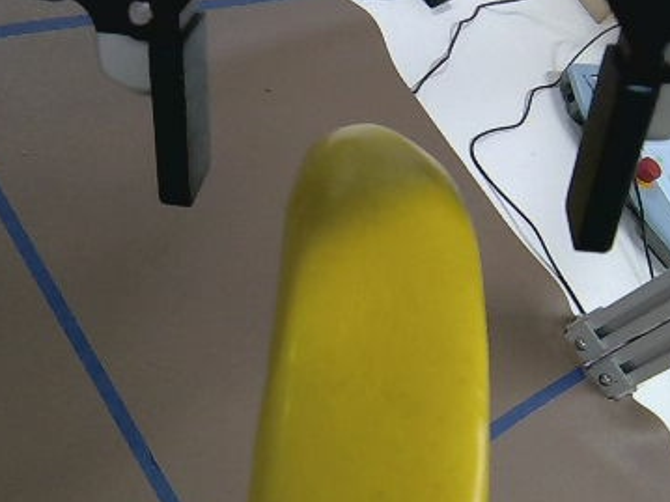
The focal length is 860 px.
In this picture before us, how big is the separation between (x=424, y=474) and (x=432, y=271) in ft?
0.103

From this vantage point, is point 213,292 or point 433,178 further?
point 213,292

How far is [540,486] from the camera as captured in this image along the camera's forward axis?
24.02 inches

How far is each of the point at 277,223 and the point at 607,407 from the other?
0.300m

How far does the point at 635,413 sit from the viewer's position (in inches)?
27.60

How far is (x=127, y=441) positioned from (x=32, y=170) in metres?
0.183

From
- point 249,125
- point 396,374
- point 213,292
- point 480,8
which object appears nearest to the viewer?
point 396,374

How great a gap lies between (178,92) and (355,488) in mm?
97

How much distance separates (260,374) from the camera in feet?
1.758

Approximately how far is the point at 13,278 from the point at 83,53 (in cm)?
19.6

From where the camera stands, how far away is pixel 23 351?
0.459 m

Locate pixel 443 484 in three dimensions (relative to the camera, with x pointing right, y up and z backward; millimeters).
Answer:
(15, -32, -116)

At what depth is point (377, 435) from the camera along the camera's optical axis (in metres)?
0.117

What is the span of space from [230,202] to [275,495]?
49.2cm

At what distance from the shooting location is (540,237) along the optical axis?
0.954m

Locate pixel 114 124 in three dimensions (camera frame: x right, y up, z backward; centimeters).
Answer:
(-15.0, 8.7, -58.0)

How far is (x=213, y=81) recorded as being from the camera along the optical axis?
25.74 inches

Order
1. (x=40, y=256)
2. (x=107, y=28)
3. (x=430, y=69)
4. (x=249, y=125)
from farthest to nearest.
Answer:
(x=430, y=69) > (x=249, y=125) > (x=40, y=256) > (x=107, y=28)

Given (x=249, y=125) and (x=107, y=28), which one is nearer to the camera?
(x=107, y=28)

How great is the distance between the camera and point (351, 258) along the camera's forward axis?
0.131 metres

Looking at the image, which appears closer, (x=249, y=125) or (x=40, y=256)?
(x=40, y=256)

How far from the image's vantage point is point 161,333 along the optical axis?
0.513 metres

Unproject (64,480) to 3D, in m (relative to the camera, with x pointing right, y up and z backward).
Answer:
(-0.141, -0.120, -0.433)
